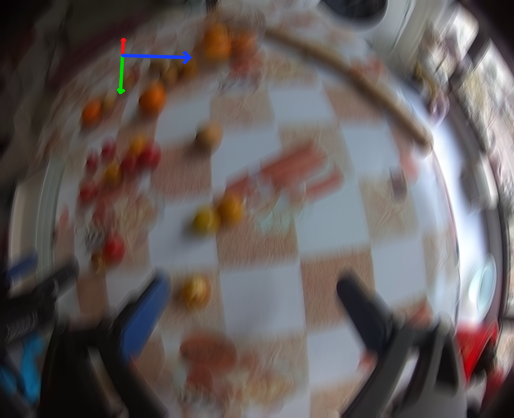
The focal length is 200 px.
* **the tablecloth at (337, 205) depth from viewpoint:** 159 millimeters
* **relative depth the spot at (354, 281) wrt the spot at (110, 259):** -63 millimeters
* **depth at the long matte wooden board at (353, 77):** 177 millimeters
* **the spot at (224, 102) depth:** 189 millimeters
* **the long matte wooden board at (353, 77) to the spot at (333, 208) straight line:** 181 millimeters
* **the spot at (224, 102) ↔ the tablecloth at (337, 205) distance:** 159 millimeters
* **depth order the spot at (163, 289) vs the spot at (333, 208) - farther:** the spot at (333, 208)
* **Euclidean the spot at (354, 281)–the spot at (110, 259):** 201 millimeters
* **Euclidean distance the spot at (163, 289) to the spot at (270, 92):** 214 millimeters
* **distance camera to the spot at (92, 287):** 160 millimeters
